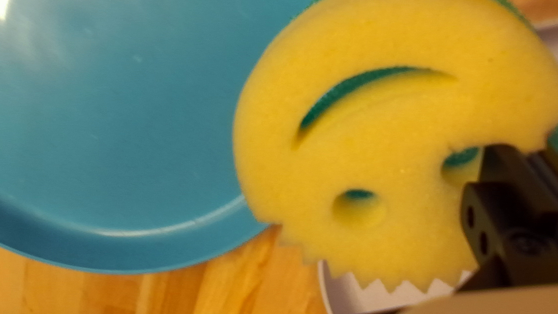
Operator: What's the camera's distance to the point at (x=201, y=50)? Measure in inches.
Robot: The depth is 10.2 inches.
Operator: So how far is the point at (x=278, y=254) from the sponge located at (x=391, y=93)? Measure in inches.
Robot: Approximately 7.3 inches.
Operator: Quick one: depth of the sponge located at (x=391, y=93)? Measure in inches.
Robot: Estimated at 5.4 inches.
Operator: Are the camera and the point at (x=438, y=77) separated by more than 3 inches?
Robot: yes
Operator: Is it the point at (x=417, y=78) or the point at (x=66, y=95) that's farther from the camera?
Robot: The point at (x=66, y=95), by depth.
Operator: Which sits closer to the camera, the point at (x=278, y=254) or the point at (x=478, y=196), in this frame?
Robot: The point at (x=478, y=196) is the nearer one.
Operator: Could you check if the point at (x=419, y=259) is closer to the camera than 4 inches?
Robot: no
Operator: I want to know how far the point at (x=201, y=50) is from the point at (x=417, y=78). Measure in inches.
Robot: I'd say 5.7 inches.
